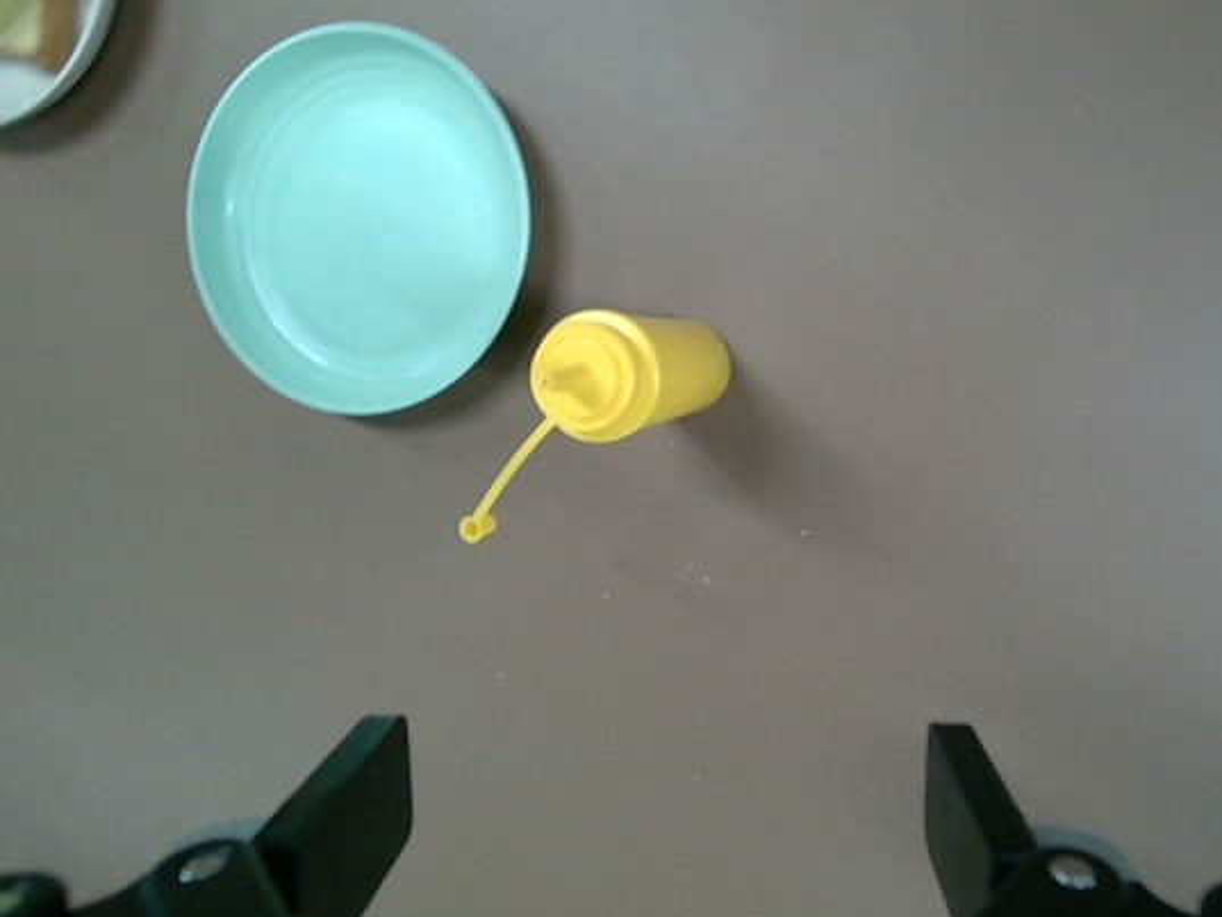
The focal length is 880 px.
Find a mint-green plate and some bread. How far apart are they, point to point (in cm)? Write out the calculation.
Mint-green plate: pixel (356, 194), depth ≈ 47.1 cm
Bread: pixel (37, 35), depth ≈ 48.7 cm
Gap across the image ≈ 20.7 cm
Depth gap = 48.7 − 47.1 = 1.6 cm
Distance = √(gap across the image² + depth gap²) = √(20.7² + 1.6²) = 20.8 cm
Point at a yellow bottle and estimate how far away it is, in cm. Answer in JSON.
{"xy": [615, 372], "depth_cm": 30.3}
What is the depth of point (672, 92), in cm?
43.6
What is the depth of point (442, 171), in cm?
45.8
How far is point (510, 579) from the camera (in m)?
0.48
